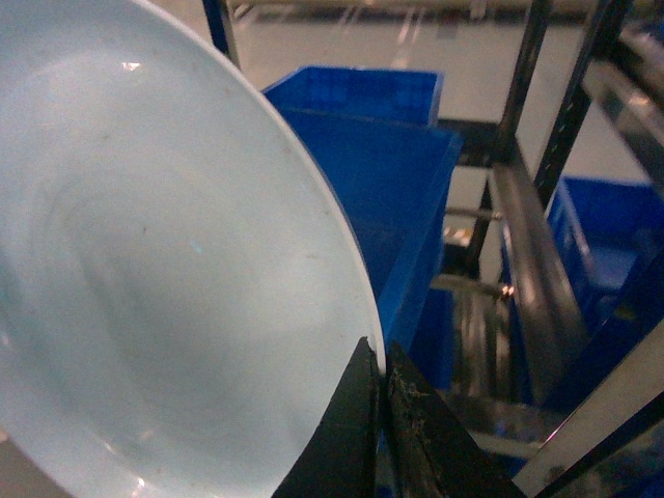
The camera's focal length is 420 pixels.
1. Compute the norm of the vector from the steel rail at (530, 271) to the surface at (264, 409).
The straight-line distance between the steel rail at (530, 271) and the surface at (264, 409) is 552 mm.
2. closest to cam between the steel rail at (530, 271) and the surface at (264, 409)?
Checking the steel rail at (530, 271) against the surface at (264, 409), the one with less depth is the surface at (264, 409).
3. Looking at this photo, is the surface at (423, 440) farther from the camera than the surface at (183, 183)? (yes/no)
no
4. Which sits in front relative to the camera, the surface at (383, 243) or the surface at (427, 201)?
Comparing how far the surface at (383, 243) and the surface at (427, 201) are from the camera, the nearer is the surface at (427, 201).
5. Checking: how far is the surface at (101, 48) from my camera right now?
The distance from the camera to the surface at (101, 48) is 106 mm.
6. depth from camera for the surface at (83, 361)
Looking through the camera, the surface at (83, 361) is about 162 mm away.
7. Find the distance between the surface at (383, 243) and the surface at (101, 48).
From the surface at (383, 243) to the surface at (101, 48) it is 542 mm.
